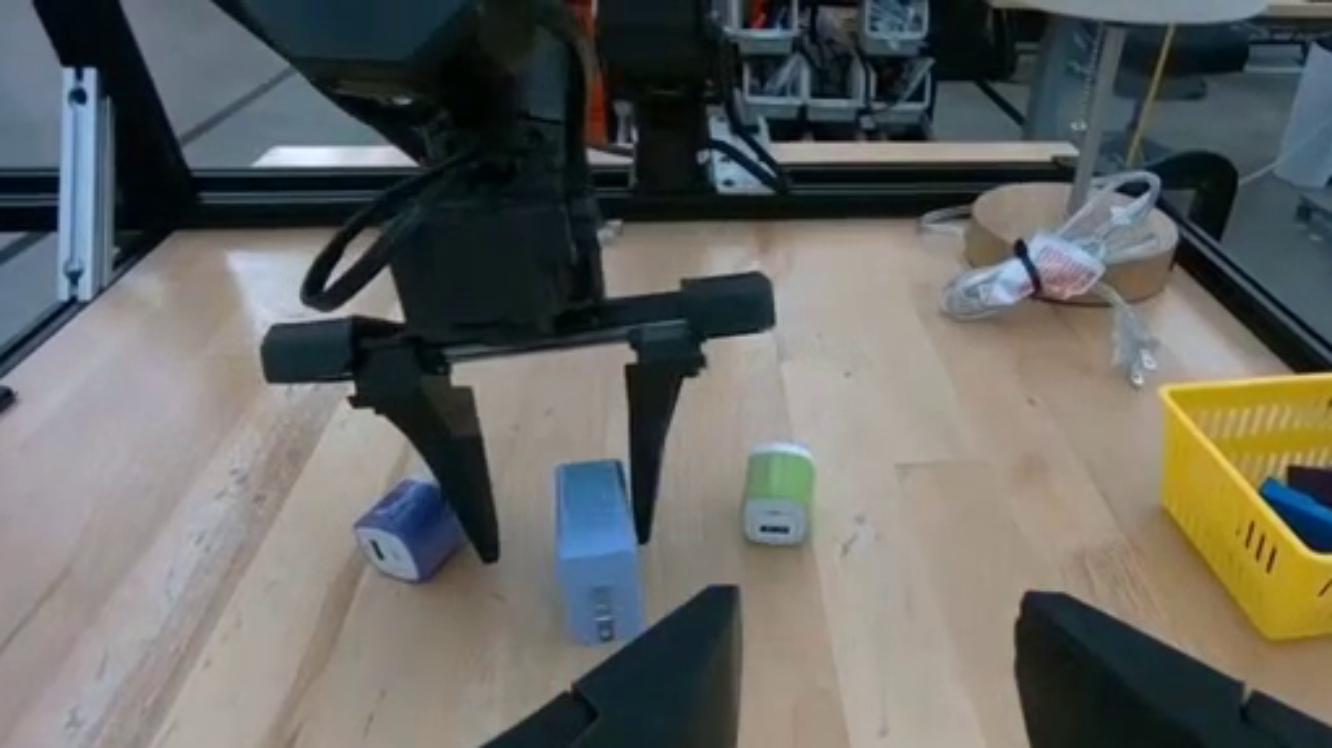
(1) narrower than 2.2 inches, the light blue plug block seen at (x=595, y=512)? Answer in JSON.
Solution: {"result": true}
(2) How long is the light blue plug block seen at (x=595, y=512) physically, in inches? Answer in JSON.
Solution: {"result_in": 2.8}
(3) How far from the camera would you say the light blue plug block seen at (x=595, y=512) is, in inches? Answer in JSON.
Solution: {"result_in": 12.3}
